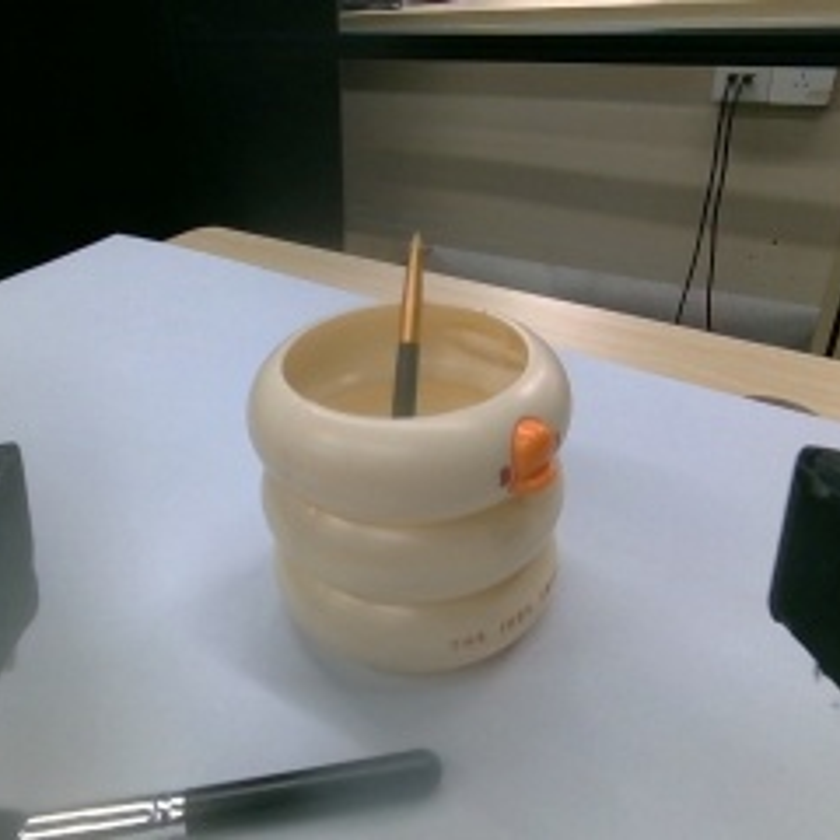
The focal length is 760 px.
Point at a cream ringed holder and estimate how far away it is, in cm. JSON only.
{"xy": [414, 484], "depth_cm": 21.2}
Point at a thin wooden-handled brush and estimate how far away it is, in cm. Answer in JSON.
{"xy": [411, 323], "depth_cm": 26.6}
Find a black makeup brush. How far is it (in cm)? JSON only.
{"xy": [190, 806], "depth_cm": 21.7}
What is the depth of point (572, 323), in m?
0.51
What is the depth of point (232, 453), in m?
0.38
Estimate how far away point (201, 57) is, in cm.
113.6
